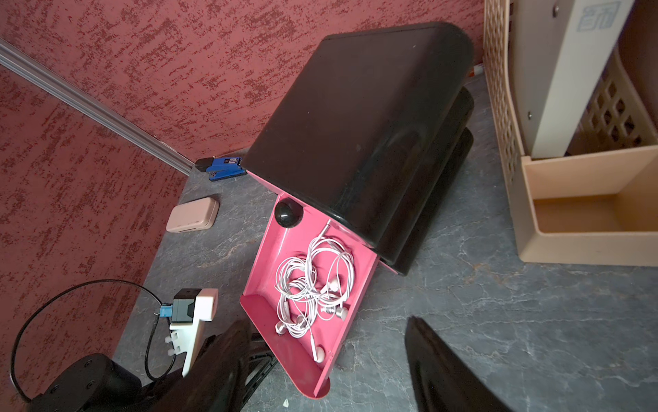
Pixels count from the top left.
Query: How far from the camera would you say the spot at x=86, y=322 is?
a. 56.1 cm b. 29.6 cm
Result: a. 56.1 cm
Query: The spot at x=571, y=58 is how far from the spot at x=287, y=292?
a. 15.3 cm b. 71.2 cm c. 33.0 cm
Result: c. 33.0 cm
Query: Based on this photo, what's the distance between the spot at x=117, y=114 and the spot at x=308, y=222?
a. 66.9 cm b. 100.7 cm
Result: a. 66.9 cm
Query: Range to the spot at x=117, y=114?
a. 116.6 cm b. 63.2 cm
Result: b. 63.2 cm
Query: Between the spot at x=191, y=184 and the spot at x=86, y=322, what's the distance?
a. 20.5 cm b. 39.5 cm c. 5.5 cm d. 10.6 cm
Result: b. 39.5 cm
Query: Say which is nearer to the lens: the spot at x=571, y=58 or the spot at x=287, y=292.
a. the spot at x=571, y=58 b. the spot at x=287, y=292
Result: a. the spot at x=571, y=58
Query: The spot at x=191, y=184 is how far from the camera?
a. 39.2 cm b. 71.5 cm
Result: b. 71.5 cm
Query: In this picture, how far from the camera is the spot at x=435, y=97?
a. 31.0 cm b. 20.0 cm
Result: b. 20.0 cm
